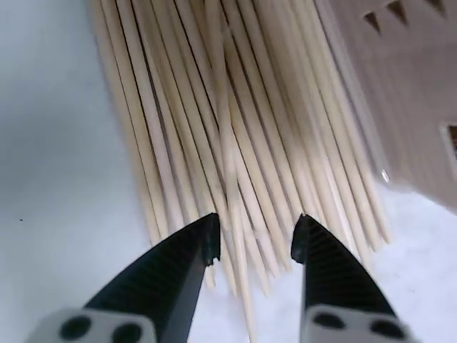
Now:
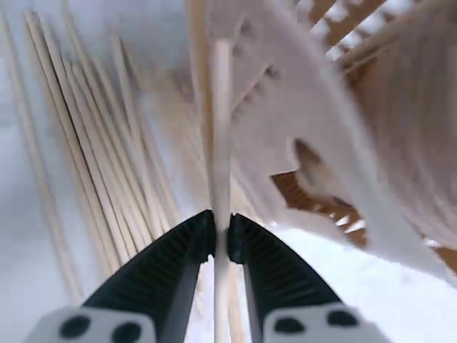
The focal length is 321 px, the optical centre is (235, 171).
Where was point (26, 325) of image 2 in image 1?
[46, 251]
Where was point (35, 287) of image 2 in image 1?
[58, 209]
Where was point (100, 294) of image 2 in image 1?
on the gripper
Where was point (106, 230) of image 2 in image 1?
[153, 151]
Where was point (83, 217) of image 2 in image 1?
[124, 128]
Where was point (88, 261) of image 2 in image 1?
[127, 187]
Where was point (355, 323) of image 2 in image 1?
on the gripper
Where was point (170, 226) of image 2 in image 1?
[241, 160]
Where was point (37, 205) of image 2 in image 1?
[61, 100]
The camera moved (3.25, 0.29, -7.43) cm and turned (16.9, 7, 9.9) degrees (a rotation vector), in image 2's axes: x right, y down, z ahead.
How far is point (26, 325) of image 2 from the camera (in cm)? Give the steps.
Same point in image 1: (46, 251)
Lens distortion: small
With the camera's turn undone = (46, 251) rotated by (-16.9, -7, -9.9) degrees = (-17, 422)
Disparity in y = 422 - 325 = 97 px
Pixels from centre = 422 - 171 = 251 px
Depth = (focal length · move down - pixels from centre · move ahead) / disparity = (321 · 0.29 - 251 · (-7.43)) / 97 = (93.09 - (-1864.93)) / 97 = 1958.02 / 97 = 20.2 cm
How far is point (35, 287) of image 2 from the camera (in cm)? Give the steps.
Same point in image 1: (58, 209)
Lens distortion: small
With the camera's turn undone = (58, 209) rotated by (-16.9, -7, -9.9) degrees = (0, 360)
Disparity in y = 360 - 287 = 73 px
Pixels from centre = 360 - 171 = 189 px
Depth = (focal length · move down - pixels from centre · move ahead) / disparity = (321 · 0.29 - 189 · (-7.43)) / 73 = (93.09 - (-1404.27)) / 73 = 1497.36 / 73 = 20.5 cm
